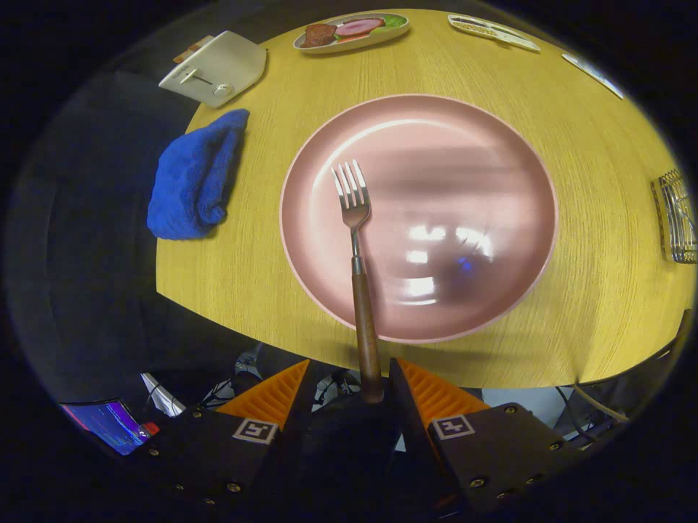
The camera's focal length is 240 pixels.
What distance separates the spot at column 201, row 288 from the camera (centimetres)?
24.9
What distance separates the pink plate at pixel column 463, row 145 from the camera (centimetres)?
14.1
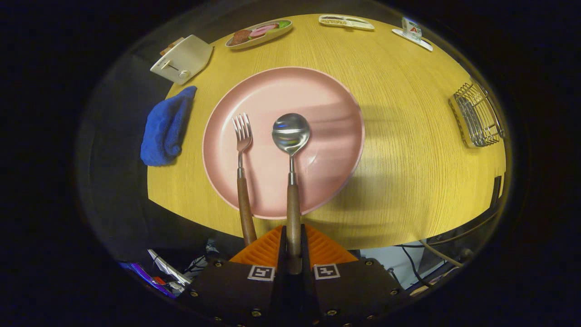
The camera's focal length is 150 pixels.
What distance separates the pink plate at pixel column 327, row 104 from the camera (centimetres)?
15.0
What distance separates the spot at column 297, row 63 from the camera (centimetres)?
18.1
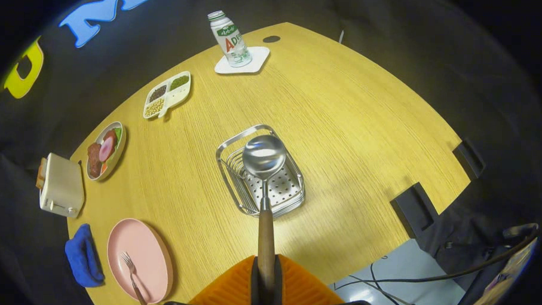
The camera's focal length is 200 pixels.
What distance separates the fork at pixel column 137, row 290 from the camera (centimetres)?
21.1
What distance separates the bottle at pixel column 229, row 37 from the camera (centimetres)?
39.9
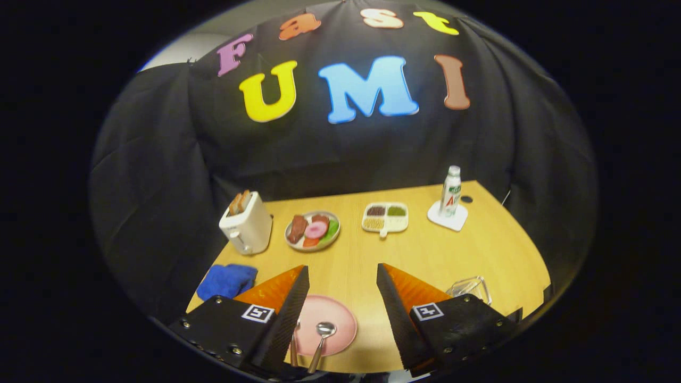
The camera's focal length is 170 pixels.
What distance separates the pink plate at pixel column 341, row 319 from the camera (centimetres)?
27.9
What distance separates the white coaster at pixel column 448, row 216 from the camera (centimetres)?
54.5
